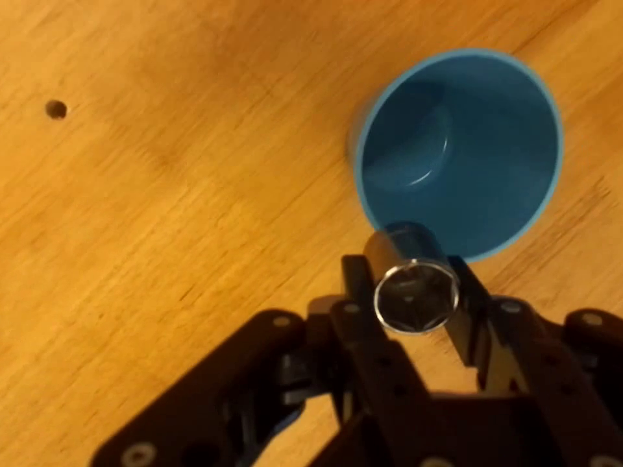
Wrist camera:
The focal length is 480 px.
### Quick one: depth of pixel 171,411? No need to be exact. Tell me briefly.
The camera is 9 centimetres from pixel 171,411.

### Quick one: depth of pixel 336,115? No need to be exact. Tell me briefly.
The camera is 24 centimetres from pixel 336,115.

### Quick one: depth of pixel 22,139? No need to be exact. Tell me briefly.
The camera is 23 centimetres from pixel 22,139.

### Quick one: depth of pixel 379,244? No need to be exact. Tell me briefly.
The camera is 16 centimetres from pixel 379,244.

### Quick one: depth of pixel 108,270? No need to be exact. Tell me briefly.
The camera is 26 centimetres from pixel 108,270.

